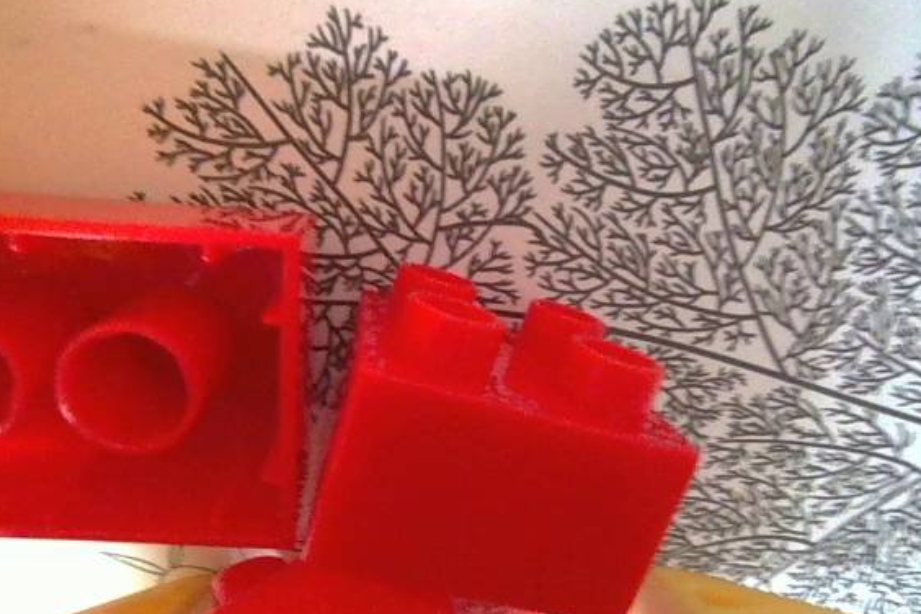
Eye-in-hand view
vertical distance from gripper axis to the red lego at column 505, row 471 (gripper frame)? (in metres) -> up: 0.039 m
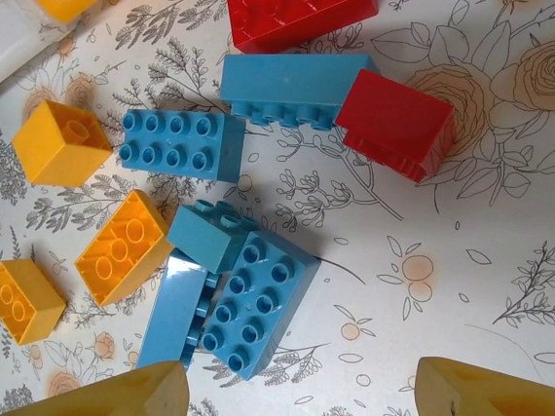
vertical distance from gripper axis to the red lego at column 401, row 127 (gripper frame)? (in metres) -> up: 0.051 m
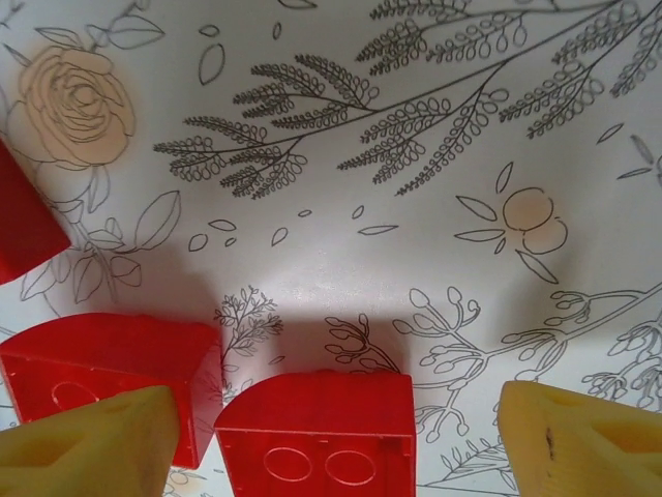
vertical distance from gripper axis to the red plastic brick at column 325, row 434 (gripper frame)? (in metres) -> down: 0.005 m
